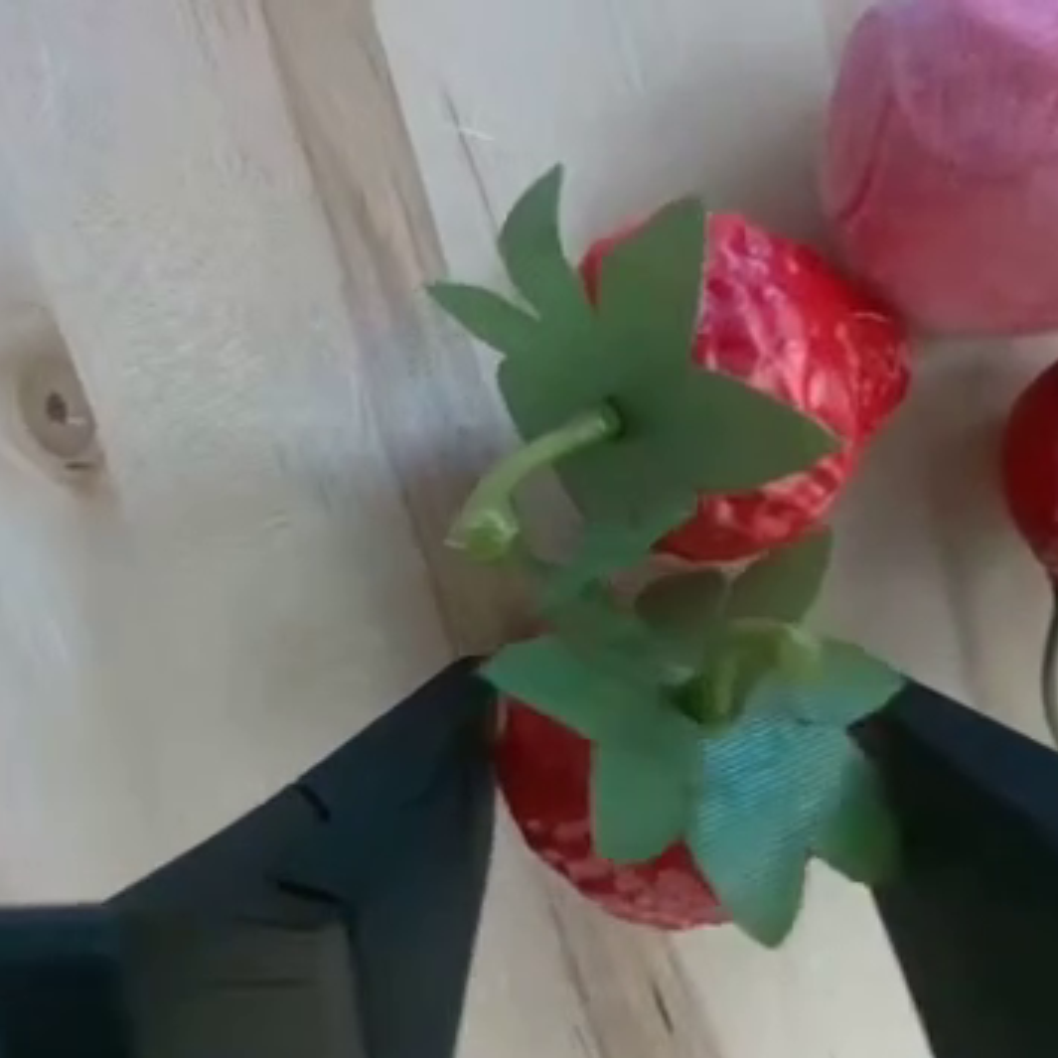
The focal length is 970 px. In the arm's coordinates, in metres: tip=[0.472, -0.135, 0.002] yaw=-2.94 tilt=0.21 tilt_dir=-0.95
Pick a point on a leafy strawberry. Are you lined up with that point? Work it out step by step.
Leafy strawberry: at (648, 782)
Spot straight below the gripper: (691, 696)
Error right in the picture ≈ -0.004 m
Error up in the picture ≈ 0.003 m
Picture right, in the arm's axes = (cos(yaw), sin(yaw)) = (cos(-2.94), sin(-2.94)) = (-0.980, -0.200)
Picture up, in the arm's axes = (-sin(yaw), cos(yaw)) = (0.200, -0.980)
Move = error right × picture right + error up × picture up = -0.004 × (-0.980, -0.200) + 0.003 × (0.200, -0.980) = (0.005, -0.002) m
New position = tip + move = (0.472, -0.135) + (0.005, -0.002) = (0.477, -0.137) m
Length of the move = √(0.005² + (-0.002)²) = 0.005 m
Lined up (within 0.02 m)? 0.005 < 0.02, so yes
